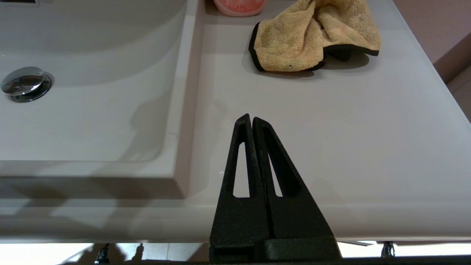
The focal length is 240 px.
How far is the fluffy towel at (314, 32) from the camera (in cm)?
34.7
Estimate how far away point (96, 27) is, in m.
0.422
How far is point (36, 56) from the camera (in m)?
0.451
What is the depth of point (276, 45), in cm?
34.3
